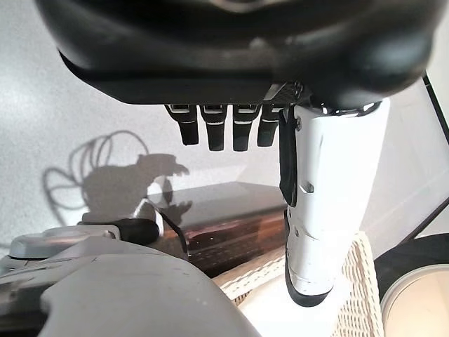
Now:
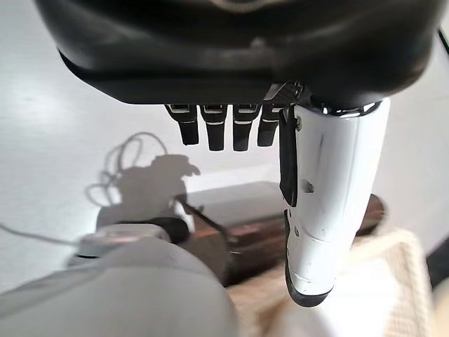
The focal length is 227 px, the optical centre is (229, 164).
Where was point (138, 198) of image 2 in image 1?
[104, 198]
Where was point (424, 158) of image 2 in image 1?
[389, 161]
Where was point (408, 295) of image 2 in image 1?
[363, 292]
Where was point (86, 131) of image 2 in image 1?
[48, 128]
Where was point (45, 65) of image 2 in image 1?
out of view
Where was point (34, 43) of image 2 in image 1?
out of view
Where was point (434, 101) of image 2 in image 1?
[399, 108]
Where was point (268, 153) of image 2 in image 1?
[241, 154]
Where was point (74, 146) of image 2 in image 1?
[34, 143]
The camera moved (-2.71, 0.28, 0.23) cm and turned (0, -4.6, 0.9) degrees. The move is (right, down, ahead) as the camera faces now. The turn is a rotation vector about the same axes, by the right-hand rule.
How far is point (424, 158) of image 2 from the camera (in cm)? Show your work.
Same point in image 1: (389, 161)
Lens distortion: small
With the camera's turn undone = (389, 161) rotated by (0, 4.6, -0.9) degrees = (418, 158)
Shift in x = 418 − 424 = -6 px, too small to triangulate
Estimated depth ≈ 94.6 cm
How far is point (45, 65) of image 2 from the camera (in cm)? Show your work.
Same point in image 1: out of view, so can't triangulate
Estimated depth ≈ 51.7 cm
